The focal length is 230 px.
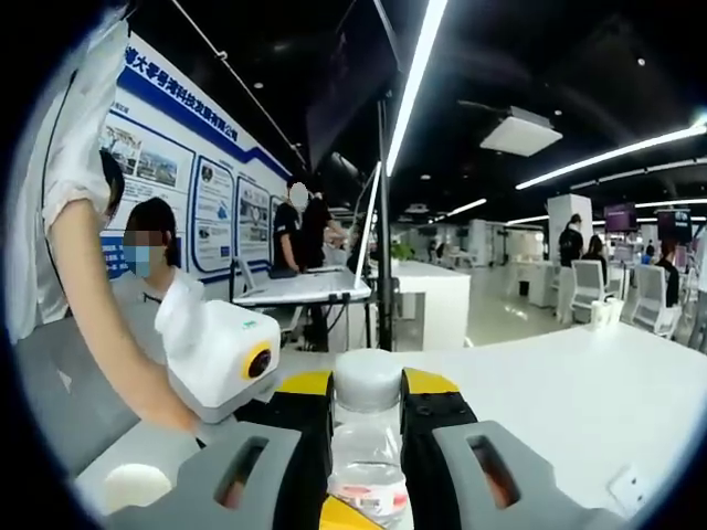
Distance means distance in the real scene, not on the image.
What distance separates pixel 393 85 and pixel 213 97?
2505 millimetres

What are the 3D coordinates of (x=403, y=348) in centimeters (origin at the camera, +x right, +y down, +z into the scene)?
(35.2, 71.9, 201.8)

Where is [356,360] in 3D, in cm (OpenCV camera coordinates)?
(-0.4, 4.6, 11.0)

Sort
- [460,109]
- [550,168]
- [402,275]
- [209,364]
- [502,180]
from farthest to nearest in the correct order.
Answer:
[502,180], [550,168], [460,109], [402,275], [209,364]

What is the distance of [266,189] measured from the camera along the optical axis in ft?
10.338

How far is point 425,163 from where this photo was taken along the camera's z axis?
13.327ft

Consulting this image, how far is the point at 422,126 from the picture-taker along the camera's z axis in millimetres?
2806

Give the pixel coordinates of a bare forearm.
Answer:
(105, 320)

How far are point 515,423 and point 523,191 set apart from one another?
217.50 inches

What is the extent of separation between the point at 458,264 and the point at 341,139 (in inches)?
179.13

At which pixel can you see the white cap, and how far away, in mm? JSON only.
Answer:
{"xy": [368, 379], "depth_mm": 98}

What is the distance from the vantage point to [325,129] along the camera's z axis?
0.583 m

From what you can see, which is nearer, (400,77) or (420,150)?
(400,77)

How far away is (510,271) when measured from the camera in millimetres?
4074

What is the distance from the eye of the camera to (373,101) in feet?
1.222

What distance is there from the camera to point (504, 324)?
2.636 m

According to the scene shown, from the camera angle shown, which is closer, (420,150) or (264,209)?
(264,209)

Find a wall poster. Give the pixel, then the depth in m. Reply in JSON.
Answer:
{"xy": [182, 182], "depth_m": 1.426}

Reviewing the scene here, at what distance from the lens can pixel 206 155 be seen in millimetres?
1676

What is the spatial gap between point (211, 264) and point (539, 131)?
4.000 m
